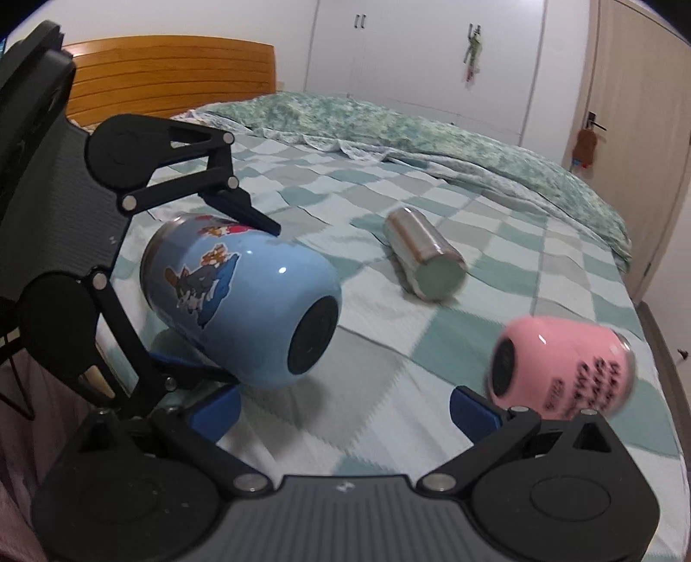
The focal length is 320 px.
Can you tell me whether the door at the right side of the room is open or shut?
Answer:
The door is shut.
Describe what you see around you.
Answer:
I'm in a bedroom, looking across a bed with a checked green, grey and white cover and a wooden headboard. Three cups, one blue, one pink and one silver, are lying on their sides, with the blue one between the jaws of a black gripper. White cupboards and a wooden door are in the background.
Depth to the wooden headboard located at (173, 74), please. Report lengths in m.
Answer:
~1.144m
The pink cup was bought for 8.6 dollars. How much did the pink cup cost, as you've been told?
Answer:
The pink cup cost 8.6 dollars.
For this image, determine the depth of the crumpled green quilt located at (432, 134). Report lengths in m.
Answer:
~0.902m
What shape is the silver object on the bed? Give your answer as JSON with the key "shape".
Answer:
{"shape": "cylinder"}
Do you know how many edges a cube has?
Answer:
A cube has 12 edges.
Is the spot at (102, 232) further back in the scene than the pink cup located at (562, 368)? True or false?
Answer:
false
